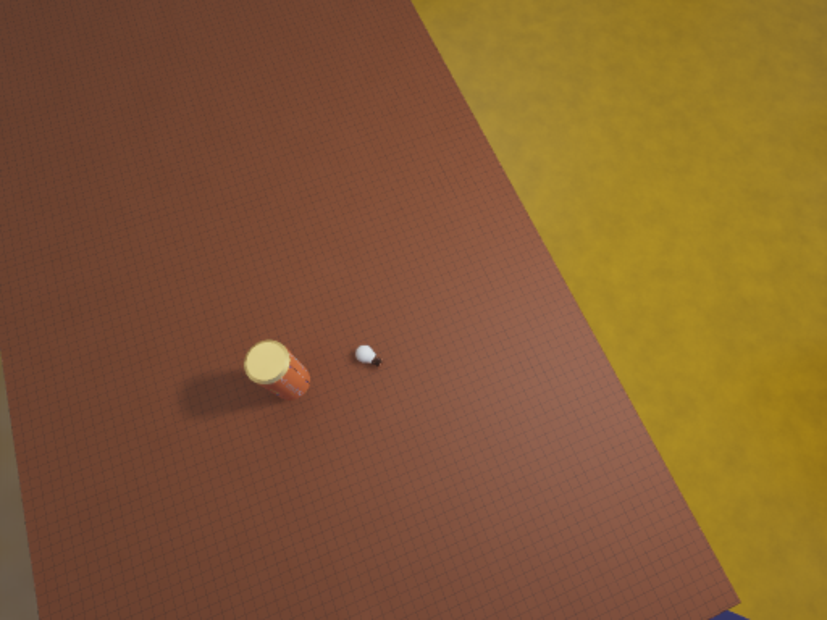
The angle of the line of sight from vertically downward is 19 degrees.
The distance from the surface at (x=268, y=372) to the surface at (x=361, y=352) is 15.3cm.
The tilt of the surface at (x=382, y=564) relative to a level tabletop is 0 degrees.
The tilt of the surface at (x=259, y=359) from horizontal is 1 degree.
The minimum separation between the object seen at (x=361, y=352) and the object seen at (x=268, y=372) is 7.1cm.
